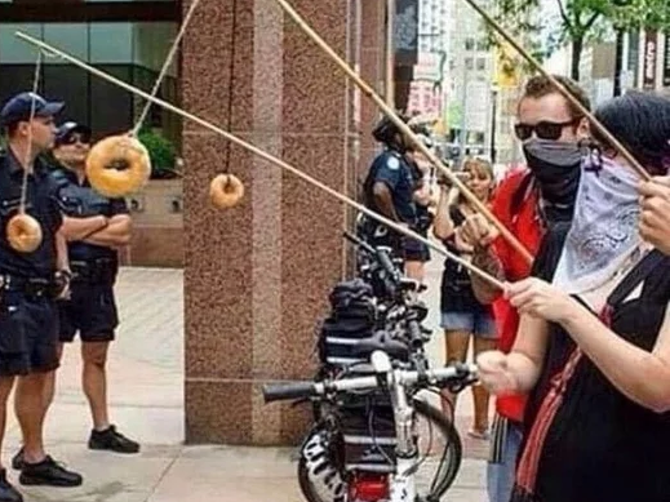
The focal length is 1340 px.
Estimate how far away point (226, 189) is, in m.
4.77
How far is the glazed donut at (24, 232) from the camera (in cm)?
550.0
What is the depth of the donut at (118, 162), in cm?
373.8
